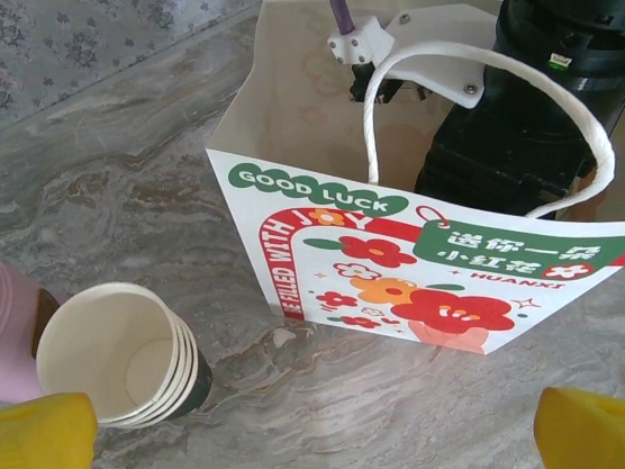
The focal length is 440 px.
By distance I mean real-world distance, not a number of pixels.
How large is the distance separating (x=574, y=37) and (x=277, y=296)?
0.282m

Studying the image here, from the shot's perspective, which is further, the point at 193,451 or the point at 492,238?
the point at 193,451

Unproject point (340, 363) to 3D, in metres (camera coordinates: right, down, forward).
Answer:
(0.026, 0.123, 0.417)

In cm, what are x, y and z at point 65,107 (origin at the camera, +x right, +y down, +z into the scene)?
(-32.0, -16.5, 56.7)

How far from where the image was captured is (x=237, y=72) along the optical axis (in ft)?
1.916

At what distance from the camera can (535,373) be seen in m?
0.408

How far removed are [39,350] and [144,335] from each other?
0.097 m

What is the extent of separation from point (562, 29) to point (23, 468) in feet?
0.628

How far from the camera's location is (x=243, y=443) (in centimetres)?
38.8

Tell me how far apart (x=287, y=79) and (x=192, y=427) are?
31.2cm

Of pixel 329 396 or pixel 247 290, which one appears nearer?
pixel 329 396

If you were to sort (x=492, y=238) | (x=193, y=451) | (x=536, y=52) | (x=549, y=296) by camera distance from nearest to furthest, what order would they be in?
(x=536, y=52) → (x=492, y=238) → (x=549, y=296) → (x=193, y=451)

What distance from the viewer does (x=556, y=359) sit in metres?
0.413

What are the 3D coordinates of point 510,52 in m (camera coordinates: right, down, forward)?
(0.078, -0.071, 0.175)

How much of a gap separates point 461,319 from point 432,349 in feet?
0.323

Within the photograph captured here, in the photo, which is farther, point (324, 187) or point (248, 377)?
point (248, 377)

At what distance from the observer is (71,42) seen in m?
0.548

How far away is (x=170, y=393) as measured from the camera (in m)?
0.277

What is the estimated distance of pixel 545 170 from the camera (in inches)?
7.49

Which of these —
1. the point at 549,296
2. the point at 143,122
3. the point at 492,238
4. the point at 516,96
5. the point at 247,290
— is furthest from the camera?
the point at 143,122

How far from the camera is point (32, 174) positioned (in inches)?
20.58

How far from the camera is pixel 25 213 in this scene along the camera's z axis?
1.640ft

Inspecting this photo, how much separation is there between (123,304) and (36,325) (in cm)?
9.0
